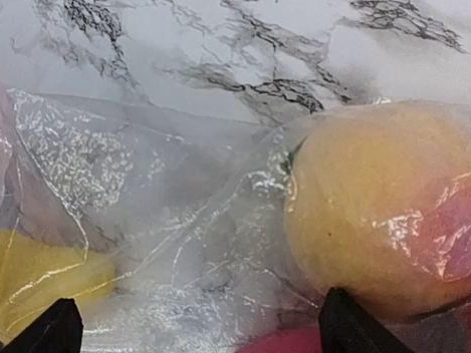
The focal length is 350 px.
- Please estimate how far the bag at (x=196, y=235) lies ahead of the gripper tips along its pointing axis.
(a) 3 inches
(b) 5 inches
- a
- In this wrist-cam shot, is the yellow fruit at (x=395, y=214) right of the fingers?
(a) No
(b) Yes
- b
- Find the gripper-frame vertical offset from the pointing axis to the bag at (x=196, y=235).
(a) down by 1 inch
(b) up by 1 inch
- a
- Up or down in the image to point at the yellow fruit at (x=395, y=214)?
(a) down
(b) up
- b
